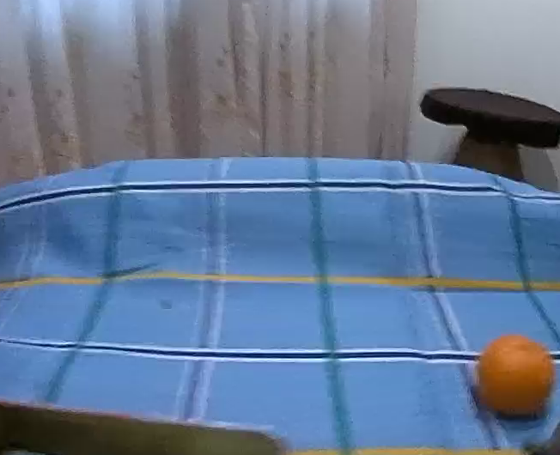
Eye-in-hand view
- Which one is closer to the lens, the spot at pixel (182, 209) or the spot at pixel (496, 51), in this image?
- the spot at pixel (182, 209)
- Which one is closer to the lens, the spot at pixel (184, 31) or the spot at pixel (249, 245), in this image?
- the spot at pixel (249, 245)
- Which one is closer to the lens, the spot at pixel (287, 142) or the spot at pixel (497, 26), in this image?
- the spot at pixel (287, 142)
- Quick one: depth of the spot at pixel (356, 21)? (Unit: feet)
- 6.5 ft
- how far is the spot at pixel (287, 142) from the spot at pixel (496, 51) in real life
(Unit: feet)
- 4.2 ft
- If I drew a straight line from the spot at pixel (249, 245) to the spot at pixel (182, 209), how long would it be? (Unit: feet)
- 0.2 ft
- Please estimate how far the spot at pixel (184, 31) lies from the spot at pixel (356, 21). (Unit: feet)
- 3.0 ft
